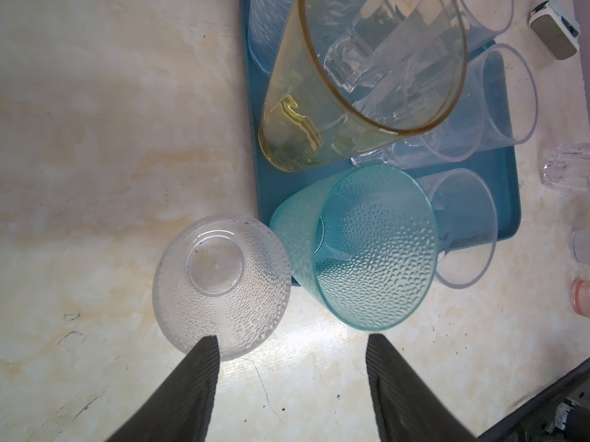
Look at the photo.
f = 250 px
Q1. State the lateral offset of the tray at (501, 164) with respect to the gripper tips. A rough figure will do. Spell it out.
A1. right: three hundred eight millimetres

Q2. Left/right offset of the frosted tumbler at (354, 227) with respect to the end effector? A rough figure will do. Spell it out.
A2. right: fifty-one millimetres

Q3. Let me know the depth of the tray. A rough figure will do. Spell it out.
A3. three hundred fifty-nine millimetres

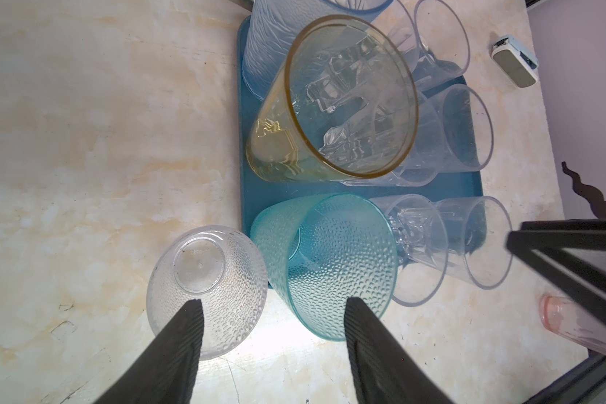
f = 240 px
Q4. State the lateral offset of the teal-blue tray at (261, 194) with respect to the gripper tips. A rough figure will do. Spell it out.
A4. left: nine millimetres

Q5. Left/right offset of the frosted tumbler at (322, 238) with respect to the end effector? A rough figure will do. Spell it out.
A5. right: forty-six millimetres

Q6. Let me know the depth of the teal-blue tray. A rough figure will do. Spell it out.
A6. two hundred forty-six millimetres

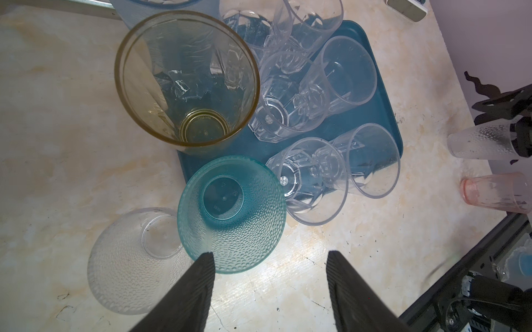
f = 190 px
Q7. State the lateral offset of the tray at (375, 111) with respect to the gripper tips. A rough figure will do. Spell it out.
A7. right: two hundred eight millimetres

Q8. Let me know the depth of the tray. A rough figure will do. Spell it out.
A8. three hundred fifty-nine millimetres

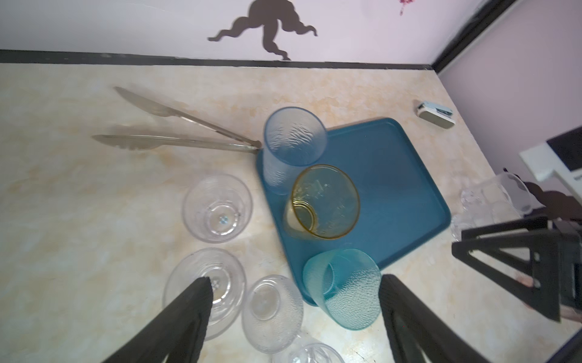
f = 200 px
Q9. State the lateral offset of the tray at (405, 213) with respect to the gripper tips. A rough figure will do. Spell it out.
A9. right: two hundred thirty-five millimetres

Q10. Let me know the depth of the tray. A rough figure will do. Spell it out.
A10. four hundred twenty-eight millimetres

